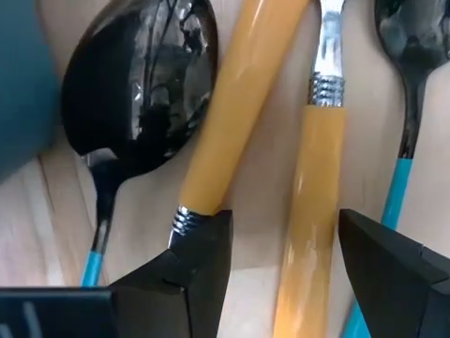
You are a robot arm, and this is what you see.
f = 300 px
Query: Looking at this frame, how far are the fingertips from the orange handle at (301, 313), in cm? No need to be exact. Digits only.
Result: 3
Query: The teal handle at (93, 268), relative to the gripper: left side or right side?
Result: left
